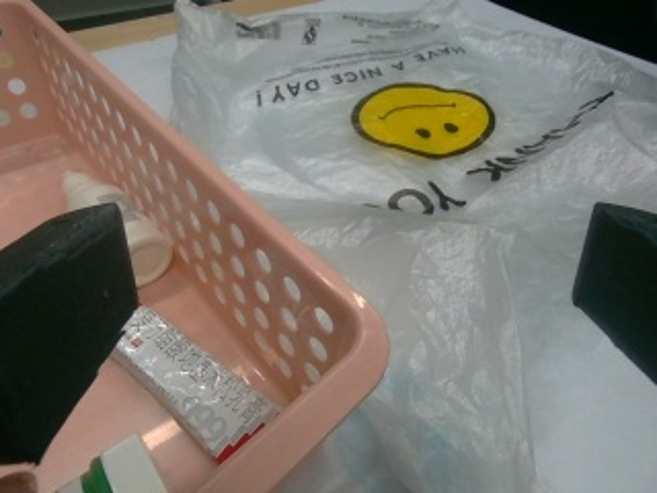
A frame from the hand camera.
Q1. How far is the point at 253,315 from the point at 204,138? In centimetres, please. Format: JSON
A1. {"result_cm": 18}

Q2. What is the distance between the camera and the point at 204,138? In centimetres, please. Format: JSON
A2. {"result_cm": 31}

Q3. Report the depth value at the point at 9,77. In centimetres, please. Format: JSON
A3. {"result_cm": 26}

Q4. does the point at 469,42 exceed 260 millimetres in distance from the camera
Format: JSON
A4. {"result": true}

